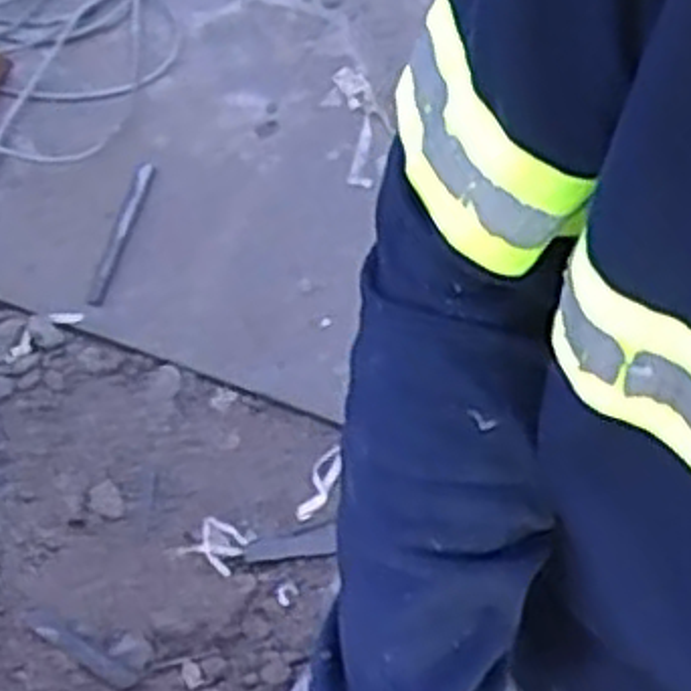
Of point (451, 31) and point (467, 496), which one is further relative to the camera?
point (467, 496)

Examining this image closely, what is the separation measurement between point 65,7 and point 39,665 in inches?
35.90

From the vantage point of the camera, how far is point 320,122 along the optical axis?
1.56 m

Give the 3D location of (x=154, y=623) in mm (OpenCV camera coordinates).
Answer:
(-223, 323, 1325)

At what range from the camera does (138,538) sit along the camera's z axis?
1.36 meters

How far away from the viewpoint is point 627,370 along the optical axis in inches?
12.60

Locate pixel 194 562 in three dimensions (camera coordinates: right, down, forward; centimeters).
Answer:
(-18.0, 25.8, 135.5)

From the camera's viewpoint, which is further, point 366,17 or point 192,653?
point 366,17

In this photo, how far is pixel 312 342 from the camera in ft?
4.72

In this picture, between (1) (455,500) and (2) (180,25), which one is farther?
(2) (180,25)

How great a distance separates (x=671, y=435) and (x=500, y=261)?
0.08 m

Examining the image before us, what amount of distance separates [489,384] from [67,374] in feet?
3.56

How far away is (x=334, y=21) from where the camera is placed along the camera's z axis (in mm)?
1635

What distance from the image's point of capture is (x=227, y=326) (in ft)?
4.73

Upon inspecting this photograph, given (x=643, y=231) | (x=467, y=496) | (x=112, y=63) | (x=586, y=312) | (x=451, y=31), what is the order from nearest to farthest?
(x=643, y=231) < (x=586, y=312) < (x=451, y=31) < (x=467, y=496) < (x=112, y=63)

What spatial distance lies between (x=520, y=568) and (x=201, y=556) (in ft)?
3.26

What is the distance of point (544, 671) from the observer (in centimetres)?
44.3

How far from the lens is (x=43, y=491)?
1367 mm

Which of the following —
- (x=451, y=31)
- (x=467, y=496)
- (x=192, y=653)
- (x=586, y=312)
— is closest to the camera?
(x=586, y=312)

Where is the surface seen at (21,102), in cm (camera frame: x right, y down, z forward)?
(-45.0, -33.7, 151.5)

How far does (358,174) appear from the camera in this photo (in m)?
1.54

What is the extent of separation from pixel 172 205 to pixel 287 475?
393 millimetres

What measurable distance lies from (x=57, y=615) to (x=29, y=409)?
0.25 meters
